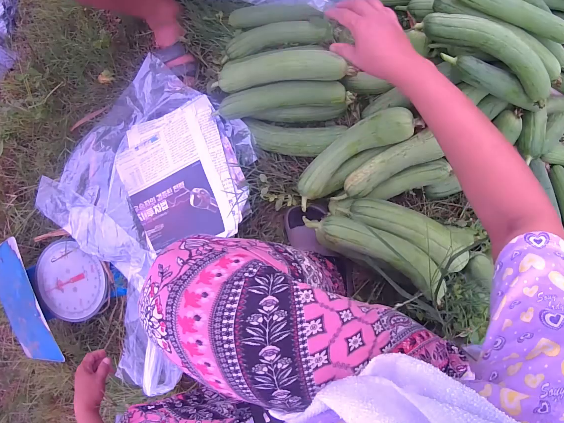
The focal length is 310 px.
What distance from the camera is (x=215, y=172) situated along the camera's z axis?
60.7 cm

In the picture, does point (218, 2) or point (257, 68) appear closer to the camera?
point (257, 68)

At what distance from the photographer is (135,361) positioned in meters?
0.638

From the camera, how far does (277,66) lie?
0.488 meters

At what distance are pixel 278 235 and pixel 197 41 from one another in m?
0.463

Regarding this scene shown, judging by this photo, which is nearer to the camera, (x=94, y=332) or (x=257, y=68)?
(x=257, y=68)

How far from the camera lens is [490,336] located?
189 millimetres

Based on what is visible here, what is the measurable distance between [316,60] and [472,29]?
265mm

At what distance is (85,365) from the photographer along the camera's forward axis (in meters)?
0.411

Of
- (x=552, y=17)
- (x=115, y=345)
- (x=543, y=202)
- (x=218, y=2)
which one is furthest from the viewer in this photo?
(x=115, y=345)

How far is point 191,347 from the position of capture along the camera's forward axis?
207 mm

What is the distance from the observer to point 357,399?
0.588 feet

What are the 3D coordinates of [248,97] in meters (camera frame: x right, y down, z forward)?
(-0.066, -0.212, 0.543)

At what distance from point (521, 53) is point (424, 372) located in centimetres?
47.0

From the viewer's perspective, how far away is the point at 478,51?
1.253 feet

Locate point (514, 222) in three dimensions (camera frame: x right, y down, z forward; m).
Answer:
(0.233, 0.011, 0.242)

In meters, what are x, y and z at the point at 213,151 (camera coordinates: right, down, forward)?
(-0.141, -0.119, 0.601)

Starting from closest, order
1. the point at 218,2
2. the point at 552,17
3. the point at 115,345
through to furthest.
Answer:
the point at 552,17, the point at 218,2, the point at 115,345

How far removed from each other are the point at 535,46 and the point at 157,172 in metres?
0.781

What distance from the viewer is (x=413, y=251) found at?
18.48 inches

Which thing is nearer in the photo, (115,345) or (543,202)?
(543,202)

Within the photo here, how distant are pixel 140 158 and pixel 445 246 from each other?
25.35 inches

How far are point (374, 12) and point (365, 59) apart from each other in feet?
0.236
